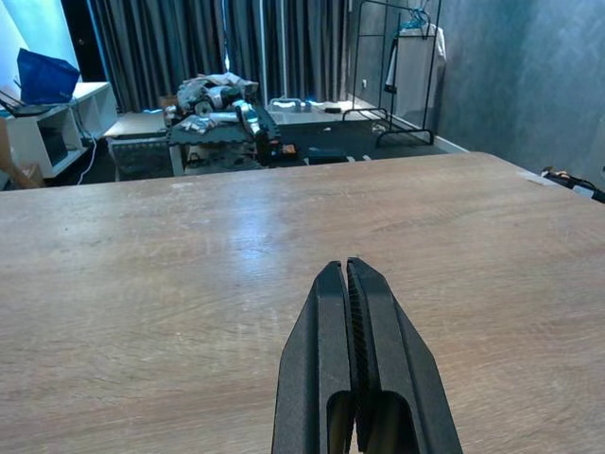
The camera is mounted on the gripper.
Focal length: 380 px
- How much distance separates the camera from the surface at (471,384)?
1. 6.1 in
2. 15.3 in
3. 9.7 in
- 3
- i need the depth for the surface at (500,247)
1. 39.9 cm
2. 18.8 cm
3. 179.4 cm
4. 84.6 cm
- 1
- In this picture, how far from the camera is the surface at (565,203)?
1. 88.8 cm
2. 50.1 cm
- 2
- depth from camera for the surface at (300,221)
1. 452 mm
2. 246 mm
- 1
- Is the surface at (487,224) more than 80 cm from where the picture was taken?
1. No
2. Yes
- 1
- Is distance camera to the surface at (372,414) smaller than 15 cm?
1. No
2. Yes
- 2
